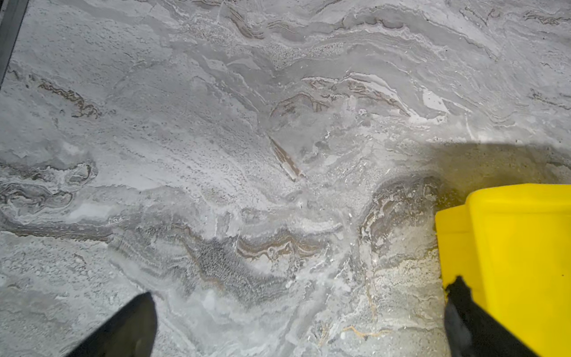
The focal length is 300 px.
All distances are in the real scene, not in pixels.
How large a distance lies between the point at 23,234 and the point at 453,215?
39.9 centimetres

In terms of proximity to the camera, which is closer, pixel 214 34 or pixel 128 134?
pixel 128 134

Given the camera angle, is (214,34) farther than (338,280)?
Yes

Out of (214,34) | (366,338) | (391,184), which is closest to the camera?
(366,338)

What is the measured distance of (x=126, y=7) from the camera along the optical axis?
35.0 centimetres

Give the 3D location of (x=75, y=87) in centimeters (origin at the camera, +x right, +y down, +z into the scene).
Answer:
(-22.5, -9.4, 33.1)

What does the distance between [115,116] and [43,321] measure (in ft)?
0.603

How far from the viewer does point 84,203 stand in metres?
0.308

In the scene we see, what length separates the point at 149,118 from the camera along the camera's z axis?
0.324 metres

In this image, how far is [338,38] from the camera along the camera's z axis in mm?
345

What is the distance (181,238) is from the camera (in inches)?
11.87

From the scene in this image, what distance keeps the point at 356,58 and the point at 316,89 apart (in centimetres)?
6.4

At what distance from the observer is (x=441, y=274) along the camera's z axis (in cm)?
29.3

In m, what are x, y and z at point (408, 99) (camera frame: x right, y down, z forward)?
(0.143, -0.086, 0.330)

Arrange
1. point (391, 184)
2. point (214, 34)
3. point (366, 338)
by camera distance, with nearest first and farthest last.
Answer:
1. point (366, 338)
2. point (391, 184)
3. point (214, 34)

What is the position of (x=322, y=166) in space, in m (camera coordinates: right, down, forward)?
(0.040, -0.013, 0.314)

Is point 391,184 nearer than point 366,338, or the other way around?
point 366,338

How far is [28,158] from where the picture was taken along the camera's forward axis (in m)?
0.317

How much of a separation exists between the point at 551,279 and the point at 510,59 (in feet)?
0.789

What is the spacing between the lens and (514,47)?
346 millimetres

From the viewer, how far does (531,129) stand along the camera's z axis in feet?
1.067

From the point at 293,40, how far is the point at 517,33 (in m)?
0.292

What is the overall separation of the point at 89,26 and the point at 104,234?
0.223 metres
